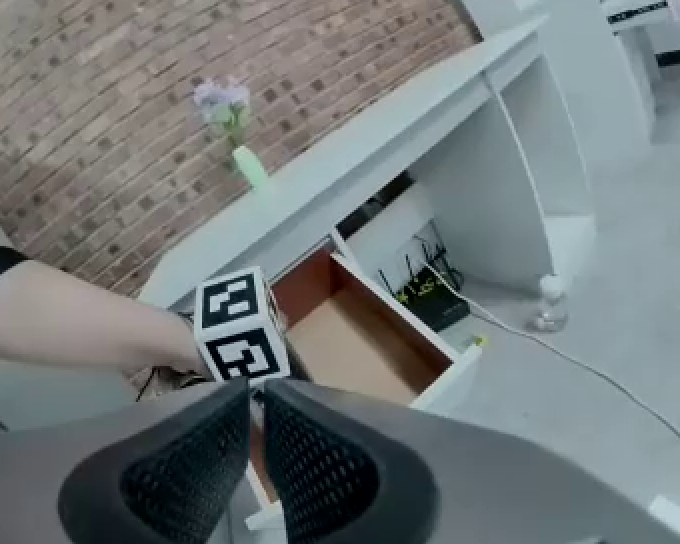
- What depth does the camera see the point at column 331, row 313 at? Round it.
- 62 centimetres
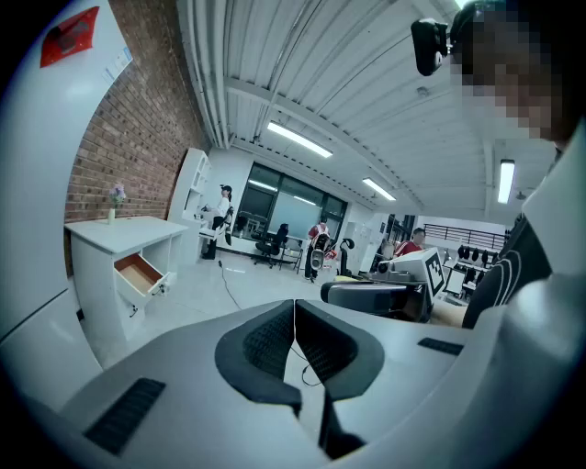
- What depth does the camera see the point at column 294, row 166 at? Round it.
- 392 centimetres
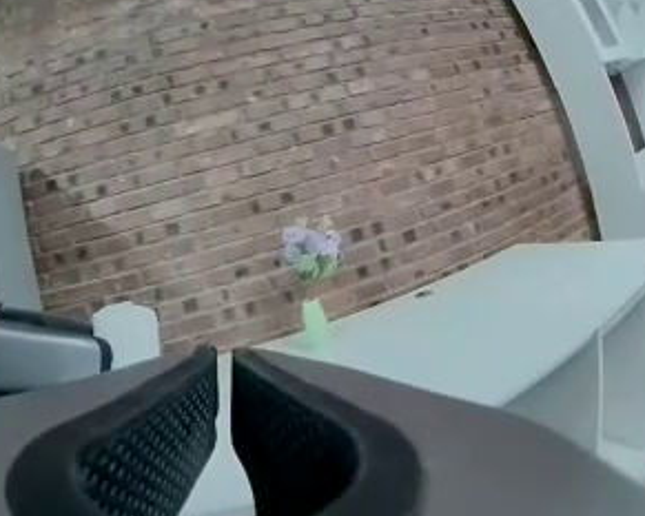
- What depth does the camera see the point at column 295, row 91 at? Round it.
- 107 centimetres
